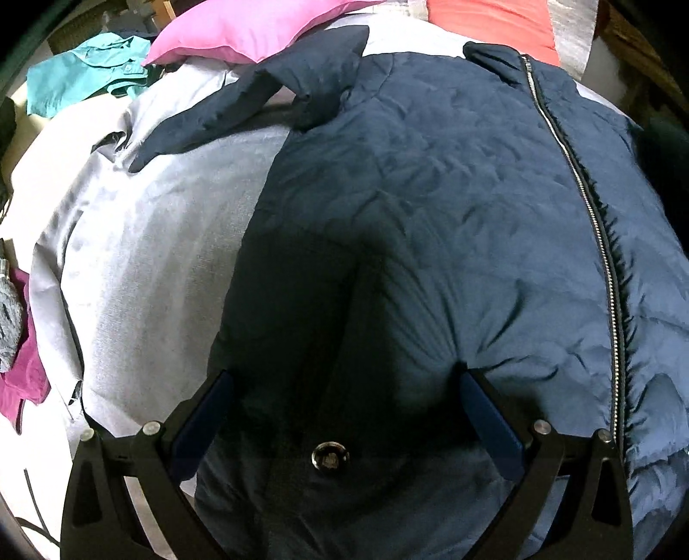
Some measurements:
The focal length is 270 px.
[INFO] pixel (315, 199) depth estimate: 5.4 inches
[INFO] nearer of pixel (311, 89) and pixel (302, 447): Pixel (302, 447)
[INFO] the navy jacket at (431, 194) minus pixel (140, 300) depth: -1.2 inches
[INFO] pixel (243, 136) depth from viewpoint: 8.3 inches
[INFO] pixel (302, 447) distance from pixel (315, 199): 4.8 inches
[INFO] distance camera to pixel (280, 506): 3.2 inches
